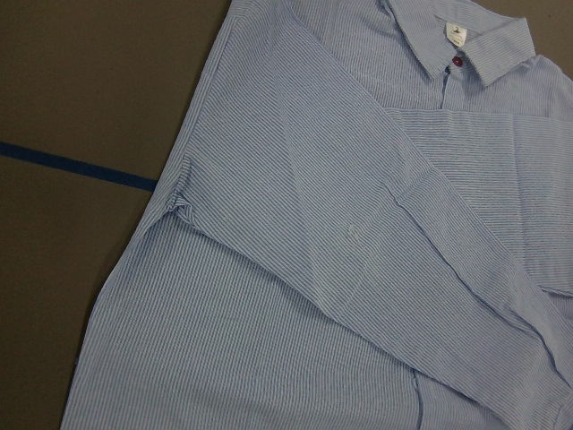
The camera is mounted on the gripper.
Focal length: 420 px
- Is point (374, 377) more than 20 centimeters from where the picture was taken?
1) No
2) Yes
- 2)
- Is point (155, 94) more than 20 centimeters from where the picture was taken?
1) Yes
2) No
- 1)
- Is point (464, 90) more than 85 centimeters from where the picture was taken?
1) No
2) Yes
- 1)
- Is point (72, 223) more than 20 centimeters from where the picture was taken?
1) Yes
2) No
- 1)
- Is point (145, 146) more than 50 centimeters from where the picture was taken?
1) Yes
2) No
- 2)
